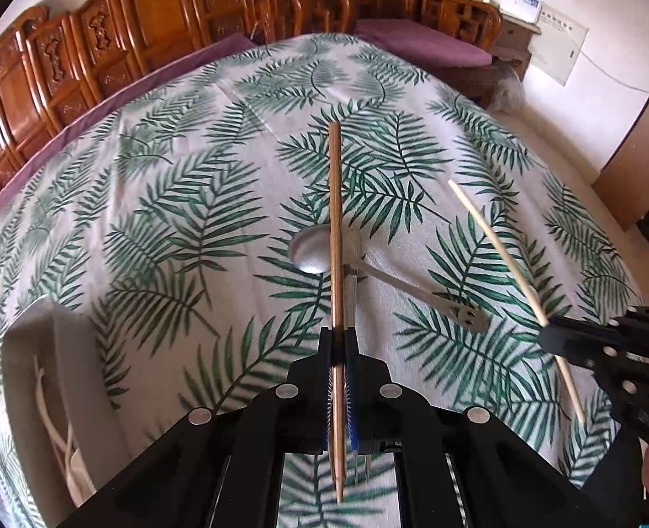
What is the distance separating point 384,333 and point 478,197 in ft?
0.543

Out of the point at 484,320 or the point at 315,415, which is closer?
the point at 315,415

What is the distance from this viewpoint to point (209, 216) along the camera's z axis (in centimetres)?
23.5

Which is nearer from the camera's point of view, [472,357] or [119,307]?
[472,357]

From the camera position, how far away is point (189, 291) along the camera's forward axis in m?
0.202

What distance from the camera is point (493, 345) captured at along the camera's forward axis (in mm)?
175

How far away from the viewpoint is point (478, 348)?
0.573ft

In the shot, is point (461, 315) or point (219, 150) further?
point (219, 150)

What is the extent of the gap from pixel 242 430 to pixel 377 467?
12.5cm

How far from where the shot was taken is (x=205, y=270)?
210 millimetres

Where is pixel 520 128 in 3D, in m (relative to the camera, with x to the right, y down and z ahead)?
(1.105, -0.783, 1.176)

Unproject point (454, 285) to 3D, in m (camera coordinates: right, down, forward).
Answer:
(0.099, 0.016, 0.199)

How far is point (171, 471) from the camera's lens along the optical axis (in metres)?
0.048

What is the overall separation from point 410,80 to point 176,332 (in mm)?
451

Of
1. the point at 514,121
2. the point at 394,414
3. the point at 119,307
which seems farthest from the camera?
the point at 514,121

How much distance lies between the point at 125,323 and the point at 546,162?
1697 millimetres

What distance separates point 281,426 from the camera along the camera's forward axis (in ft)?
0.232

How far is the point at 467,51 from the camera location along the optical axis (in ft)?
2.300

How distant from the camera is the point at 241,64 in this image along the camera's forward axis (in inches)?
15.85

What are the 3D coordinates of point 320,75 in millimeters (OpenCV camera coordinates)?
(-10, -289, 361)

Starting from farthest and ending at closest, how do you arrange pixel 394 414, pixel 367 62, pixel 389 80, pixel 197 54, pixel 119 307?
pixel 197 54 → pixel 367 62 → pixel 389 80 → pixel 119 307 → pixel 394 414

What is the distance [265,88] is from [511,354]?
0.435m

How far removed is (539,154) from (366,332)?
1557mm
